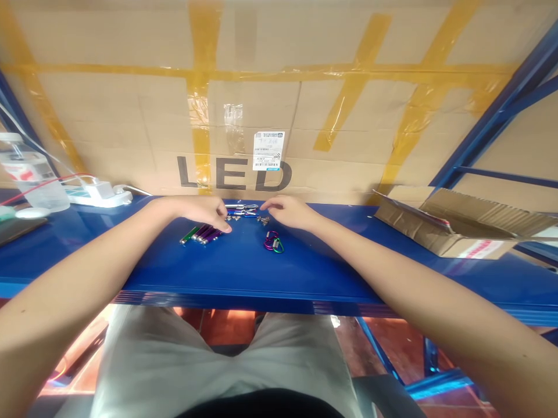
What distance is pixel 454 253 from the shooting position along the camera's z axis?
0.410m

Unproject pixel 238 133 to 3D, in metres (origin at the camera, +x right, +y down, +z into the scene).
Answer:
(-0.106, -0.254, 0.455)

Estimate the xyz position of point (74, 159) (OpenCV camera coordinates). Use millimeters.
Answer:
(-577, -187, 404)

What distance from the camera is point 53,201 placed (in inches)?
13.13

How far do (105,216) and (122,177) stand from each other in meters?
0.162

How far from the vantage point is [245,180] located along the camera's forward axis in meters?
0.539

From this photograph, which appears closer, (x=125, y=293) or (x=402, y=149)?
(x=125, y=293)

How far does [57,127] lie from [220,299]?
704 millimetres

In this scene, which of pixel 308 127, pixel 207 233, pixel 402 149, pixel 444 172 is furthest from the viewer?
pixel 444 172

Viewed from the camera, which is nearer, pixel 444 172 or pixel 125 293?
pixel 125 293

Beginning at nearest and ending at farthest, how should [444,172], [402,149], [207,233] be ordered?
1. [207,233]
2. [402,149]
3. [444,172]

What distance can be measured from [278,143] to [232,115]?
144 millimetres

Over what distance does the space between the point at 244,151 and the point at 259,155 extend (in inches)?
1.74

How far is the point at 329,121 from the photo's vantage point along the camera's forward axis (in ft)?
1.547

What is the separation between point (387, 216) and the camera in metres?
0.529

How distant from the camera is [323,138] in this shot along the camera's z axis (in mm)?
497

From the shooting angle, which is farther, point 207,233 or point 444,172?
point 444,172

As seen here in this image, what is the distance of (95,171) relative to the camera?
436 mm

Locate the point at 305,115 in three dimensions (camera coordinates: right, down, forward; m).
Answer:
(0.054, -0.289, 0.452)

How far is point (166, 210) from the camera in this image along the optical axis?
23.9 cm

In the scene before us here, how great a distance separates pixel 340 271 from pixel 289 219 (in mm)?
141

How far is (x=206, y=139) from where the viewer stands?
450mm

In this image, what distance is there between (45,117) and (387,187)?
0.944 metres
